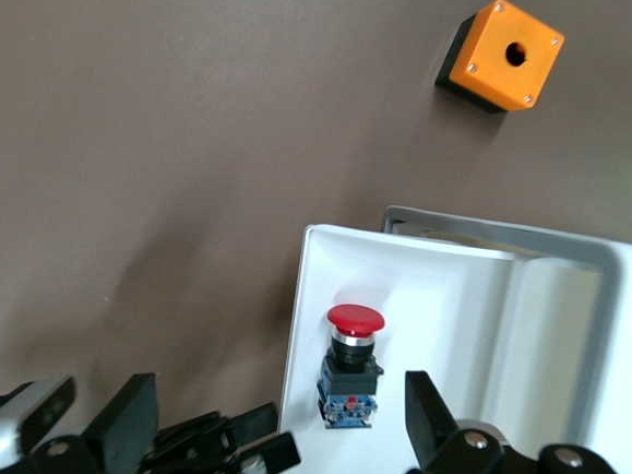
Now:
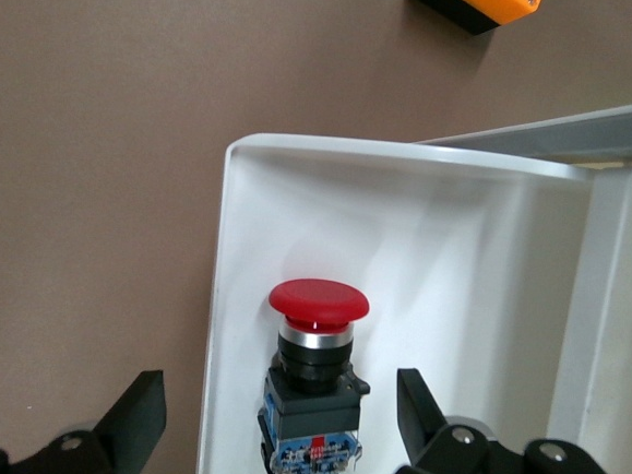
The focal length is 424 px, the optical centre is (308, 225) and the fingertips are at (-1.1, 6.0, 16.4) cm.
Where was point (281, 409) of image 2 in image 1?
[331, 378]
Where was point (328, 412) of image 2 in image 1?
[358, 382]
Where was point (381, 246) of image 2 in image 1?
[397, 285]
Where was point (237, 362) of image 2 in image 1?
[306, 351]
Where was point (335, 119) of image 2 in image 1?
[378, 179]
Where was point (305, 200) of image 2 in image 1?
[351, 258]
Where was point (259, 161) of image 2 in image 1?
[326, 236]
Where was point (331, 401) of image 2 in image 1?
[360, 376]
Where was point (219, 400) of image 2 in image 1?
[295, 372]
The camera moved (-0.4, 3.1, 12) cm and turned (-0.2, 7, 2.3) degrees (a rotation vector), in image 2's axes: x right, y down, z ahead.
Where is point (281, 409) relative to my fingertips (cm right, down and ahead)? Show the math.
Same point in image 1: (331, 378)
Lens distortion: small
Without the rotation = (331, 378) rotated by (0.2, -7, -2.3) degrees = (285, 376)
Shift in y = 376 - 409 = -33 px
Pixels from centre = 376 - 225 = 151 px
Depth = (focal length * move down - pixels from centre * move ahead) / shift = (424 * 3.1 - 151 * 12) / (-33) = (1314.4 - 1812) / (-33) = -497.6 / (-33) = 15.1 cm
Right of the camera = (x - centre x) * depth / focal length = (281 - 308) * 15.1 / 424 = -1.0 cm
Down from the camera = (y - centre y) * depth / focal length = (409 - 225) * 15.1 / 424 = 6.6 cm
From the fingertips = (right, down, depth) - fingertips = (-1.0, 6.6, 15.1) - (-1.1, 6.0, 16.4) = (0.1, 0.6, -1.3) cm
If I closed now, would that point be between the fingertips? yes
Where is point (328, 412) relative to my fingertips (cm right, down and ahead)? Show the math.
Same point in image 1: (358, 382)
Lens distortion: small
Without the rotation = (358, 382) rotated by (0.2, -7, -2.3) degrees = (312, 378)
Shift in y = 378 - 412 = -34 px
Pixels from centre = 378 - 225 = 153 px
Depth = (focal length * move down - pixels from centre * move ahead) / shift = (424 * 3.1 - 153 * 12) / (-34) = (1314.4 - 1836) / (-34) = -521.6 / (-34) = 15.3 cm
Right of the camera = (x - centre x) * depth / focal length = (328 - 308) * 15.3 / 424 = 0.7 cm
Down from the camera = (y - centre y) * depth / focal length = (412 - 225) * 15.3 / 424 = 6.7 cm
From the fingertips = (right, down, depth) - fingertips = (0.7, 6.7, 15.3) - (-1.1, 6.0, 16.4) = (1.8, 0.7, -1.1) cm
If I closed now, would that point be between the fingertips? yes
